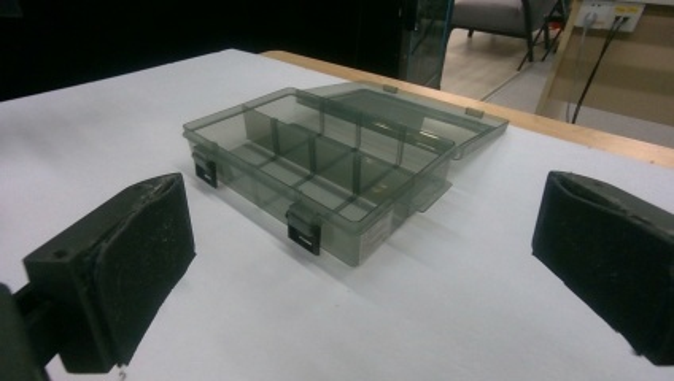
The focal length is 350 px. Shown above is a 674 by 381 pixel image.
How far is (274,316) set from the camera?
19.6 centimetres

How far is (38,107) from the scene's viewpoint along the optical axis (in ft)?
1.49

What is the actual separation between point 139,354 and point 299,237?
110mm

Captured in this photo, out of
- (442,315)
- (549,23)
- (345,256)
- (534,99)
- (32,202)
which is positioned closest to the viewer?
(442,315)

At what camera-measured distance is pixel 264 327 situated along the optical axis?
191mm

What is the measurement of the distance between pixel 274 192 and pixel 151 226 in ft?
0.56

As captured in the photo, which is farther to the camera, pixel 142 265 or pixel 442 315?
pixel 442 315

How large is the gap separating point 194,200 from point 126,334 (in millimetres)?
231

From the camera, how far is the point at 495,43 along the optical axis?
12.036 ft

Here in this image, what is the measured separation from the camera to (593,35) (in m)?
1.22

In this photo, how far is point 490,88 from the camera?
256.7 centimetres

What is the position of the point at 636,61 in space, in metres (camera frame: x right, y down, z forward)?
(1.023, -0.444, 1.164)

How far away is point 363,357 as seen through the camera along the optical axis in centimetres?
17.6

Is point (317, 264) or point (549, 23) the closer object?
point (317, 264)

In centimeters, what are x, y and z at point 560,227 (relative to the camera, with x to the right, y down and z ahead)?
(5.2, 0.8, 7.9)

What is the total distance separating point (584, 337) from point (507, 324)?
0.04 m

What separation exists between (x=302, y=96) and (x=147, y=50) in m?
0.65

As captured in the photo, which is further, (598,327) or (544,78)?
(544,78)

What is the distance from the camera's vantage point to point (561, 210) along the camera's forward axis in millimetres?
78

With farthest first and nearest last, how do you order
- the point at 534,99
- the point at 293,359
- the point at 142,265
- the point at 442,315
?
the point at 534,99 > the point at 442,315 > the point at 293,359 > the point at 142,265

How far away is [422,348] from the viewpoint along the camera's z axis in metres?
0.18

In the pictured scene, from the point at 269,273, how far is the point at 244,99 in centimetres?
31.0

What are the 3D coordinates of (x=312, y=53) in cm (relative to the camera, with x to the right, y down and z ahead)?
(-8.9, -53.0, 131.7)
